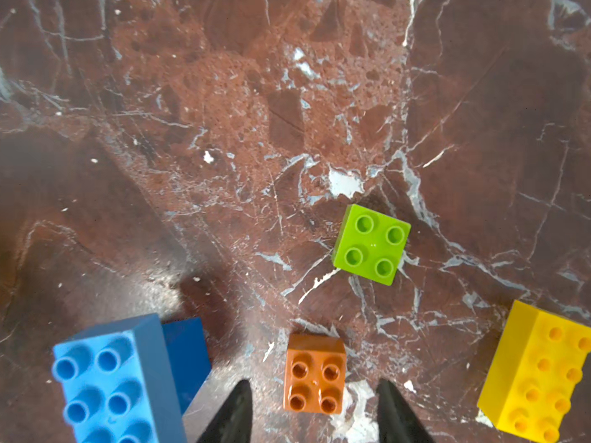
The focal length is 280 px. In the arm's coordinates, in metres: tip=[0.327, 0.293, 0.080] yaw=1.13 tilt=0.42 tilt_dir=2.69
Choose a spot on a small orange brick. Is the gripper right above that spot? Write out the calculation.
Small orange brick: pixel (315, 355)
Going straight down, the gripper lands at: (314, 318)
Gap right in the picture ≈ 0.001 m
Gap up in the picture ≈ -0.013 m
Picture right, in the arm's axes = (cos(yaw), sin(yaw)) = (cos(1.13), sin(1.13)) = (0.427, 0.904)
Picture up, in the arm's axes = (-sin(yaw), cos(yaw)) = (-0.904, 0.427)
Move = gap right · picture right + gap up · picture up = 0.001 · (0.427, 0.904) + (-0.013) · (-0.904, 0.427) = (0.012, -0.005) m
Target = tip + move = (0.327, 0.293) + (0.012, -0.005) = (0.339, 0.288) m
Length of the move = √(0.012² + (-0.005)²) = 0.013 m
Lined up (within 0.02 m)? 0.013 < 0.02, so yes
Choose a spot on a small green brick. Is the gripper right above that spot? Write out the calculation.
Small green brick: pixel (370, 242)
Going straight down, the gripper lands at: (314, 318)
Gap right in the picture ≈ 0.028 m
Gap up in the picture ≈ 0.043 m
Picture right, in the arm's axes = (cos(yaw), sin(yaw)) = (cos(1.13), sin(1.13)) = (0.427, 0.904)
Picture up, in the arm's axes = (-sin(yaw), cos(yaw)) = (-0.904, 0.427)
Move = gap right · picture right + gap up · picture up = 0.028 · (0.427, 0.904) + 0.043 · (-0.904, 0.427) = (-0.027, 0.044) m
Target = tip + move = (0.327, 0.293) + (-0.027, 0.044) = (0.300, 0.337) m
Length of the move = √((-0.027)² + 0.044²) = 0.052 m
Lined up (within 0.02 m)? 0.052 ≥ 0.02, so no
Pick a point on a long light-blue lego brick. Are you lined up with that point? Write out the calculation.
Long light-blue lego brick: pixel (111, 369)
Going straight down, the gripper lands at: (314, 318)
Gap right in the picture ≈ -0.076 m
Gap up in the picture ≈ 0.001 m
Picture right, in the arm's axes = (cos(yaw), sin(yaw)) = (cos(1.13), sin(1.13)) = (0.427, 0.904)
Picture up, in the arm's axes = (-sin(yaw), cos(yaw)) = (-0.904, 0.427)
Move = gap right · picture right + gap up · picture up = -0.076 · (0.427, 0.904) + 0.001 · (-0.904, 0.427) = (-0.033, -0.068) m
Target = tip + move = (0.327, 0.293) + (-0.033, -0.068) = (0.294, 0.225) m
Length of the move = √((-0.033)² + (-0.068)²) = 0.076 m
Lined up (within 0.02 m)? 0.076 ≥ 0.02, so no
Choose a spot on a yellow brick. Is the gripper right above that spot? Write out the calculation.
Yellow brick: pixel (546, 345)
Going straight down, the gripper lands at: (314, 318)
Gap right in the picture ≈ 0.122 m
Gap up in the picture ≈ -0.007 m
Picture right, in the arm's axes = (cos(yaw), sin(yaw)) = (cos(1.13), sin(1.13)) = (0.427, 0.904)
Picture up, in the arm's axes = (-sin(yaw), cos(yaw)) = (-0.904, 0.427)
Move = gap right · picture right + gap up · picture up = 0.122 · (0.427, 0.904) + (-0.007) · (-0.904, 0.427) = (0.058, 0.107) m
Target = tip + move = (0.327, 0.293) + (0.058, 0.107) = (0.385, 0.400) m
Length of the move = √(0.058² + 0.107²) = 0.122 m
Lined up (within 0.02 m)? 0.122 ≥ 0.02, so no
